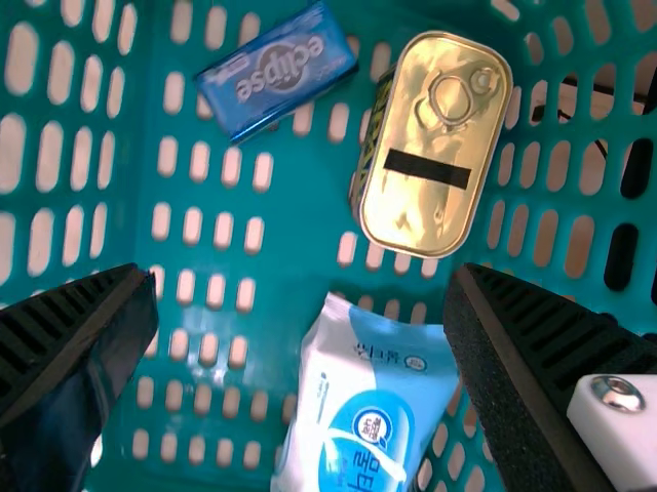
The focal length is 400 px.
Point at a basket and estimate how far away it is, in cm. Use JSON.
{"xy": [119, 168], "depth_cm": 20.5}
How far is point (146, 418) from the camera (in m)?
0.254
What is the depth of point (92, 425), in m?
0.081
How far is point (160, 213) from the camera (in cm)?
23.1
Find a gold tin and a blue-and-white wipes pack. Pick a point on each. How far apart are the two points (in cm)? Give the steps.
Gold tin: at (441, 101), depth ≈ 18.6 cm
Blue-and-white wipes pack: at (377, 376), depth ≈ 20.7 cm
Offset across the image ≈ 13.8 cm
Depth offset = 20.7 − 18.6 = 2.1 cm
Distance = √(offset across the image² + depth offset²) = √(13.8² + 2.1²) = 14.0 cm
